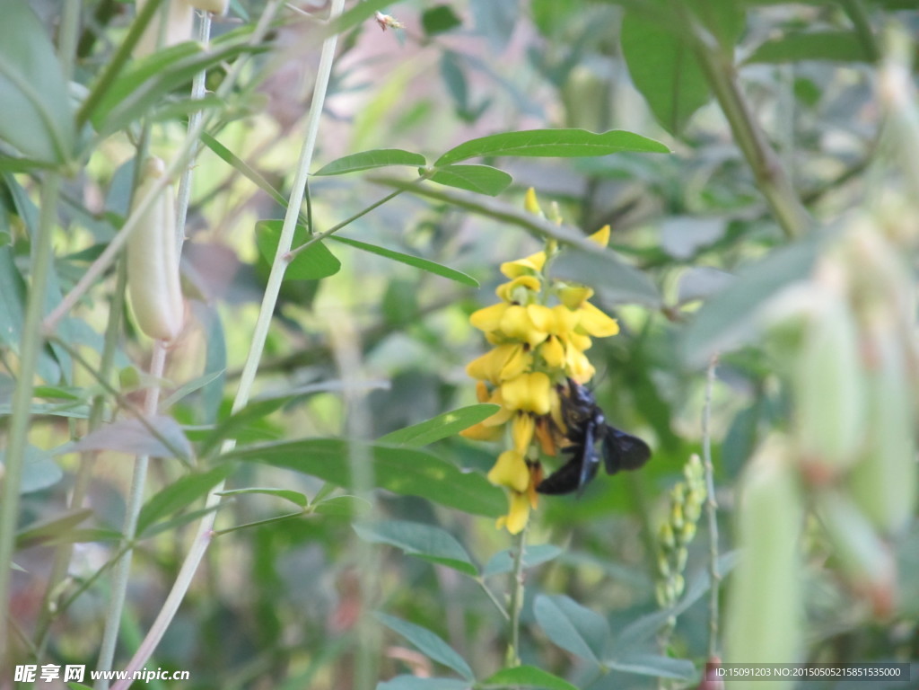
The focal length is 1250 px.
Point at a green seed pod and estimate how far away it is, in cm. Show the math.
Position in the image: (766, 565)
Endpoints: (756, 688), (774, 436)
Span in the image = sqrt((774 - 756)**2 + (688 - 436)**2) = 253 px
Real span ~ 3.9 cm
Distance from the camera = focal length * real span / span in the image = 1250 * 3.9 / 253 = 19.3 cm
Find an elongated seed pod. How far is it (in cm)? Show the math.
Position in the image: (829, 391)
Endpoints: (826, 482), (831, 292)
Span in the image = sqrt((831 - 826)**2 + (482 - 292)**2) = 190 px
Real span ~ 2.9 cm
Distance from the camera = focal length * real span / span in the image = 1250 * 2.9 / 190 = 19.1 cm
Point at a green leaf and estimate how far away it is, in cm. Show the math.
Position in the image: (383, 469)
Endpoints: (223, 455), (502, 494)
Span in the image = sqrt((502 - 223)**2 + (494 - 455)**2) = 282 px
Real span ~ 5.9 cm
Distance from the camera = focal length * real span / span in the image = 1250 * 5.9 / 282 = 26.2 cm
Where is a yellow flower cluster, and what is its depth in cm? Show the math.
Position in the image: (532, 366)
Endpoints: (504, 526), (557, 219)
Span in the image = sqrt((557 - 504)**2 + (526 - 219)**2) = 312 px
Real span ~ 8.7 cm
Distance from the camera = focal length * real span / span in the image = 1250 * 8.7 / 312 = 34.9 cm
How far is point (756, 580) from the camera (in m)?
0.195
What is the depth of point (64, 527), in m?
0.271
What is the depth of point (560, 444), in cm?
36.8
